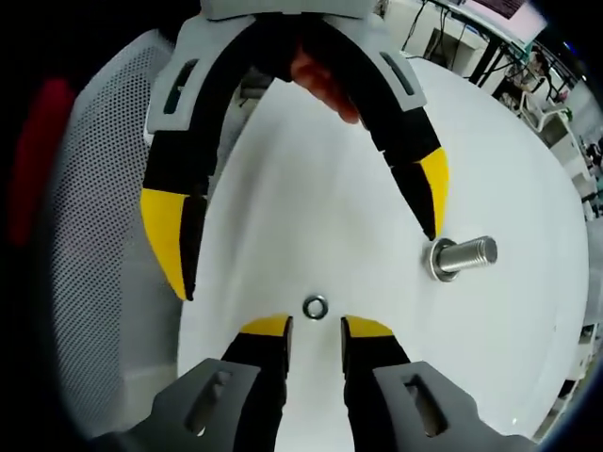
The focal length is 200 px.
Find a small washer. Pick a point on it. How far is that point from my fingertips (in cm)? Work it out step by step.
Where the fingertips would meet: at (314, 322), depth ≈ 12.5 cm
Small washer: at (315, 306), depth ≈ 14.3 cm
Forward = object depth − fingertip depth = 14.3 − 12.5 = 1.8 cm
Right of the fingertips ≈ 0.1 cm
Down from the fingertips ≈ -0.5 cm
Total distance = √(forward² + right² + down²) = √(1.8² + 0.1² + (-0.5)²) = 1.9 cm
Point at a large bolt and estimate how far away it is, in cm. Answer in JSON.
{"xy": [448, 258], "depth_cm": 11.7}
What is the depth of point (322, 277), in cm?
14.8
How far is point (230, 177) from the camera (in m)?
0.172
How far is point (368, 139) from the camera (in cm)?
17.8
